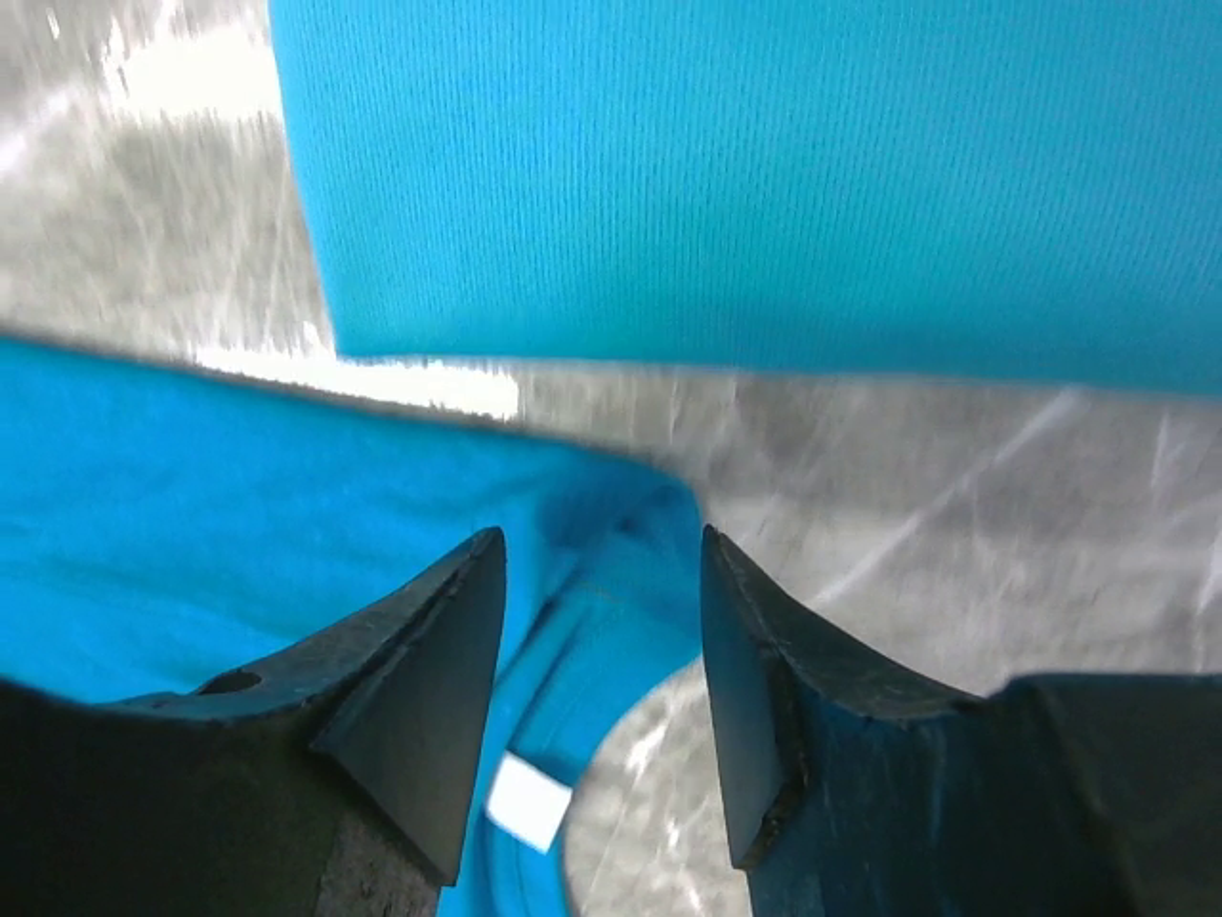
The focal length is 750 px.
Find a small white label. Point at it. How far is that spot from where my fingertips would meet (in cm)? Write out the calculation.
Where the fingertips would meet: pixel (599, 548), depth ≈ 14.9 cm
Small white label: pixel (522, 803), depth ≈ 21.4 cm
Ahead = object depth − fingertip depth = 21.4 − 14.9 = 6.5 cm
Right of the fingertips ≈ -2.4 cm
Down from the fingertips ≈ 8.1 cm
Straight-line distance = √(ahead² + right² + down²) = √(6.5² + (-2.4)² + 8.1²) = 10.7 cm
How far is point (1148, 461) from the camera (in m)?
0.15
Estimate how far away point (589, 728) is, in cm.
20.5
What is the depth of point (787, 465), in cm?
16.4
